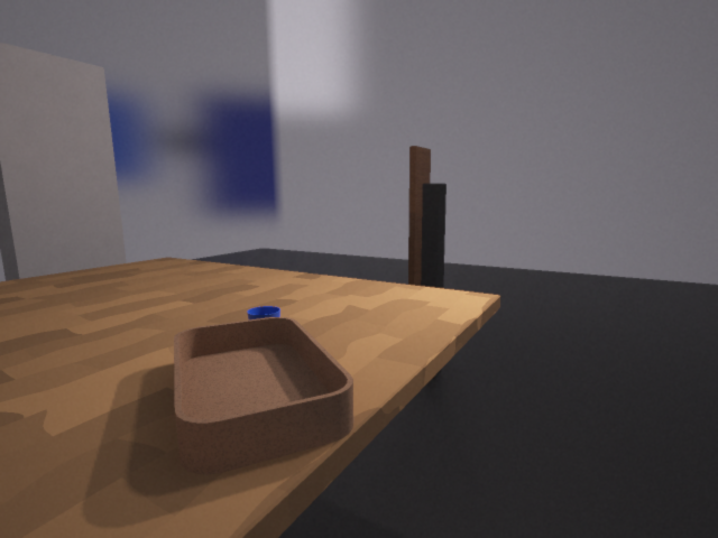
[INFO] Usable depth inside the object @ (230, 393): 1.5 inches
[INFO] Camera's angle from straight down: 80°
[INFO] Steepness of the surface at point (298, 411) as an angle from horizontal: 90°
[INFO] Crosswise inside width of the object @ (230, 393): 5.6 inches
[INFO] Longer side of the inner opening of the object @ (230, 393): 9.4 inches
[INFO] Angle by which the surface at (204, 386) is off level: 0°
